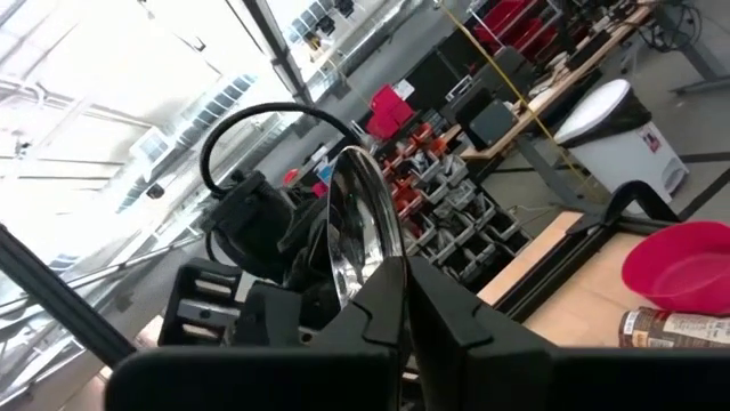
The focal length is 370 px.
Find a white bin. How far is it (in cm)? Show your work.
Pixel: (609, 135)
Opposite edges: (582, 103), (675, 189)
Size in pixels = √((675 − 582)² + (189 − 103)²) = 127 px
Real size ≈ 64.4 cm
Distance from the camera = focal length × real size / size in pixels = 370 × 64.4 / 127 = 187.6 cm
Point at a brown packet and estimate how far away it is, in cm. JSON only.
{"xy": [653, 329], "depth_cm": 39.2}
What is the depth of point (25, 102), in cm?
253.1
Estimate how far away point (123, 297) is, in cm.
443.9
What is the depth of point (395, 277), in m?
0.09
